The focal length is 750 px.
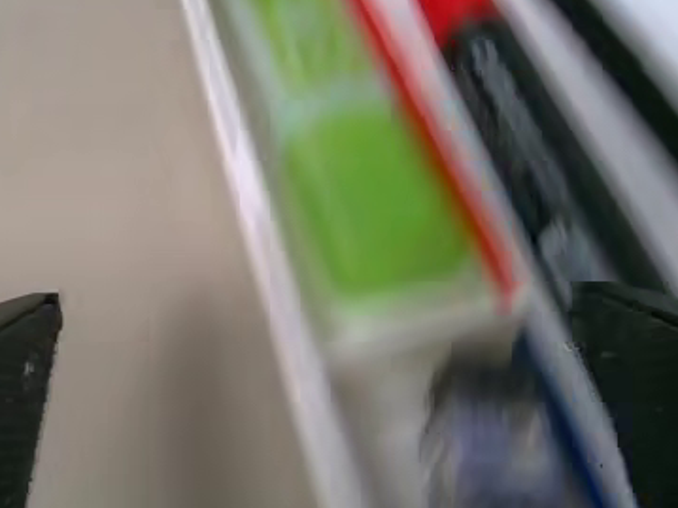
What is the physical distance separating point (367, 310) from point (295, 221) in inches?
0.94

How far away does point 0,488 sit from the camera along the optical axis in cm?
7.4

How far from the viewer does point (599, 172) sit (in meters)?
0.144

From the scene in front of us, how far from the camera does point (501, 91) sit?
0.511 feet

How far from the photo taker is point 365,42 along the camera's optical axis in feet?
0.553

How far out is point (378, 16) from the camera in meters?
0.175

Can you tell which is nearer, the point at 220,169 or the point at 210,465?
the point at 210,465

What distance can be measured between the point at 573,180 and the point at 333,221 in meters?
0.045

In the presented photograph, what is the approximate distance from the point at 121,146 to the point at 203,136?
0.064 ft

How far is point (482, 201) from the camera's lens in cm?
14.8

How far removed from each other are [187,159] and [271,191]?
0.084 feet

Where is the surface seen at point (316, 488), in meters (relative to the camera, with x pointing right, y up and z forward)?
(-0.004, -0.039, 0.125)

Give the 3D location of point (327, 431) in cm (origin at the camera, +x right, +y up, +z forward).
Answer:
(-0.2, -3.0, 12.6)

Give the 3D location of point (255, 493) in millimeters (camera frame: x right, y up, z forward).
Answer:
(-14, -40, 123)

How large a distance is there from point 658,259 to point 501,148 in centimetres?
3.6

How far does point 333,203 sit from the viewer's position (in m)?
0.145

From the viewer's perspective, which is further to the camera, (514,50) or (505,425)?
(514,50)

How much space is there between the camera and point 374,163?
0.492ft

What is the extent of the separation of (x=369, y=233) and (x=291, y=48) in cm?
5.3

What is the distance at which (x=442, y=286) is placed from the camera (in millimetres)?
137
